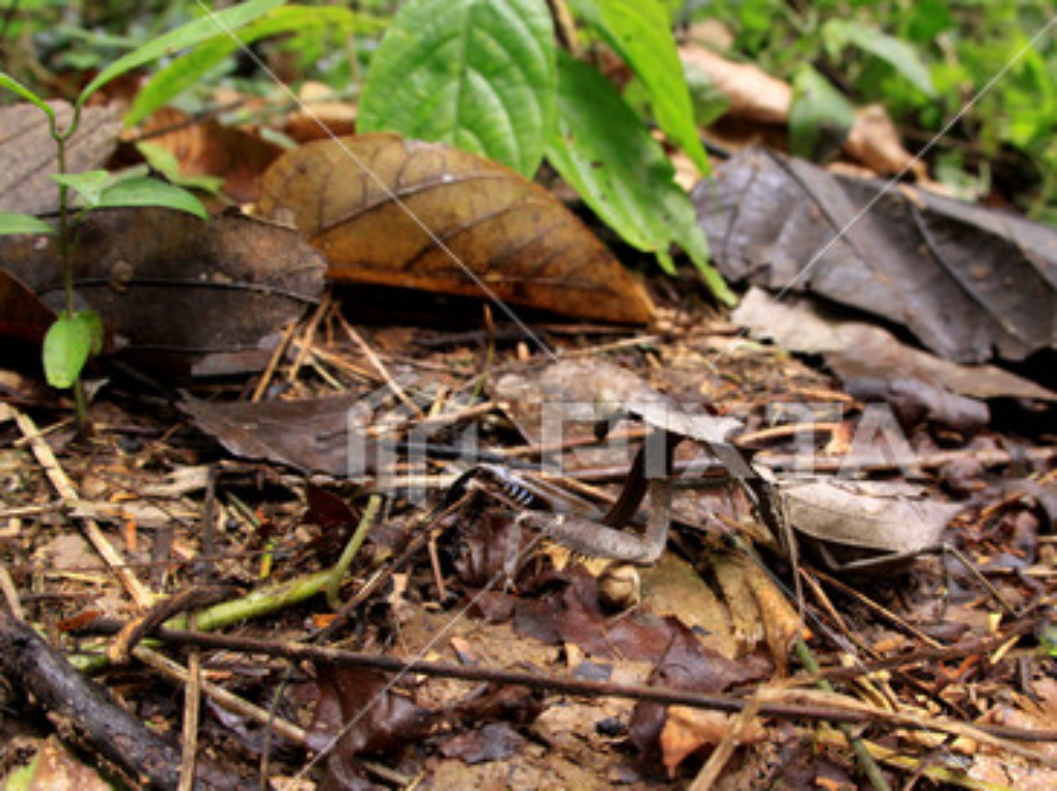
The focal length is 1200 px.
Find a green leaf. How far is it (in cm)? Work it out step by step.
Position in the image: (624, 172)
Edge pixels: (560, 56), (731, 302)
Span in pixels = sqrt((731 - 560)^2 + (302 - 56)^2) = 300 px
Real span: about 7.7 cm
Distance from the camera = focal length * real span / span in pixels = 1200 * 7.7 / 300 = 30.8 cm
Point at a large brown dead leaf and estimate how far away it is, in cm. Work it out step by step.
Position in the image: (461, 218)
Edge pixels: (267, 172), (647, 296)
Span in pixels = sqrt((647 - 267)^2 + (296 - 172)^2) = 400 px
Real span: about 9.2 cm
Distance from the camera = focal length * real span / span in pixels = 1200 * 9.2 / 400 = 27.6 cm
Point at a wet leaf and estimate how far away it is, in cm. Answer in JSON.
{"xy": [925, 259], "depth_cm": 33.1}
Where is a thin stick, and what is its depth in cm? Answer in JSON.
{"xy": [641, 693], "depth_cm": 19.2}
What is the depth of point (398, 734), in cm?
19.4
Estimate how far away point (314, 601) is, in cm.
21.5
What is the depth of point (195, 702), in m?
0.194
